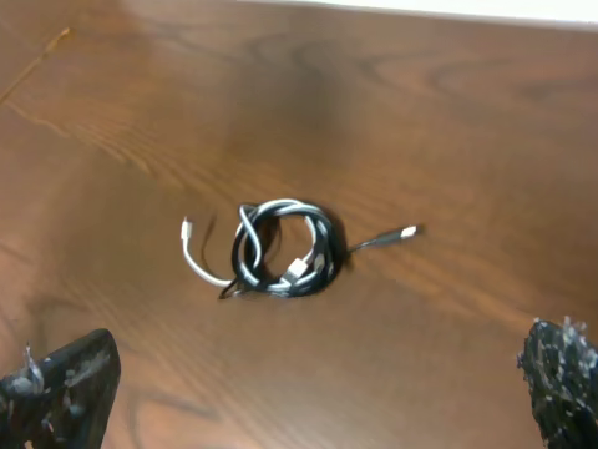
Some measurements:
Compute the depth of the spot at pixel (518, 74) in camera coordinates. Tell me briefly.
Somewhere near 42.2 cm.
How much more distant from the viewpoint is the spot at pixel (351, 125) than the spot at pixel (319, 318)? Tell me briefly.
The spot at pixel (351, 125) is 9.5 cm farther back.
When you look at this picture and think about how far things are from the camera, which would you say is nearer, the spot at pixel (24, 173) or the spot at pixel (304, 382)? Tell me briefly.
The spot at pixel (304, 382) is closest.
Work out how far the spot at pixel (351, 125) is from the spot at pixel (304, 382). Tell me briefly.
They're about 28.5 cm apart.
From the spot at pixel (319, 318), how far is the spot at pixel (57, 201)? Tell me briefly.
Just about 45.3 cm.
